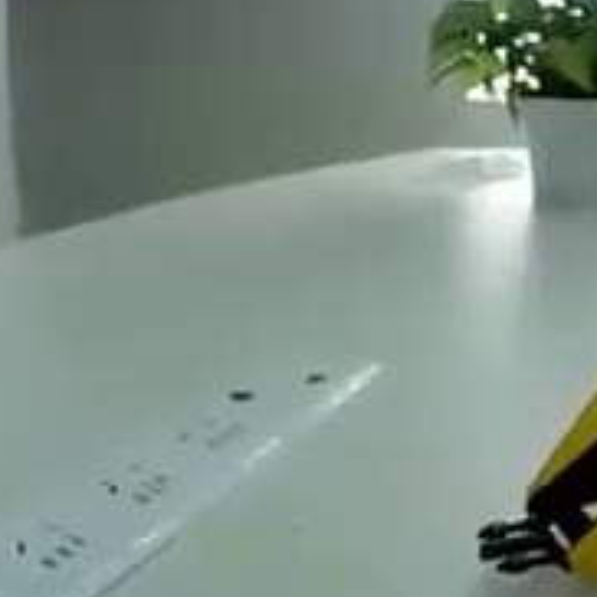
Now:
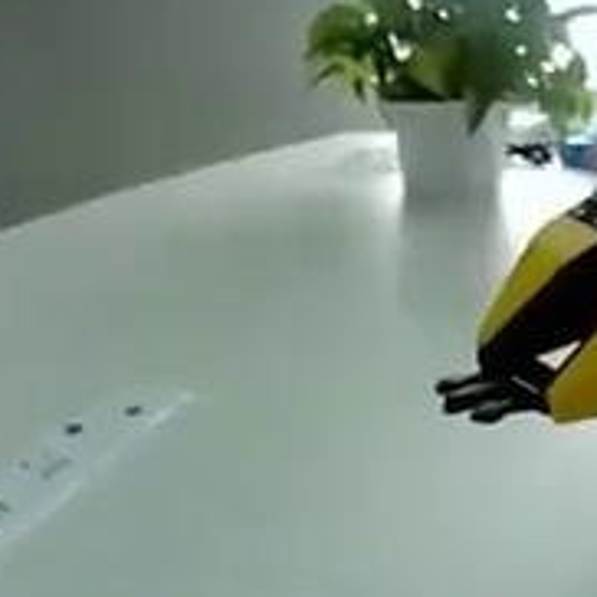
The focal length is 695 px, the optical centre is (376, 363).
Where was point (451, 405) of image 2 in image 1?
moved
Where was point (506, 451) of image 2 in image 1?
out of view
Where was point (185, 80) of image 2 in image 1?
[277, 91]
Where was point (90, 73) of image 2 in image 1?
[179, 81]
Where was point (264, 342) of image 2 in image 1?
[440, 321]
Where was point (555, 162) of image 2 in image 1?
out of view
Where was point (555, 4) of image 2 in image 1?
out of view
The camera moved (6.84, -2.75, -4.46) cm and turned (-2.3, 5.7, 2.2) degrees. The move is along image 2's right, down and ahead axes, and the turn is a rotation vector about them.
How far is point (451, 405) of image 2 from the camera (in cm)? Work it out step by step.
In image 1: it moved, so can't triangulate
Estimated depth ≈ 16.8 cm
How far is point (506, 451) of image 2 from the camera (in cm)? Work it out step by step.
In image 1: out of view, so can't triangulate
Estimated depth ≈ 31.6 cm
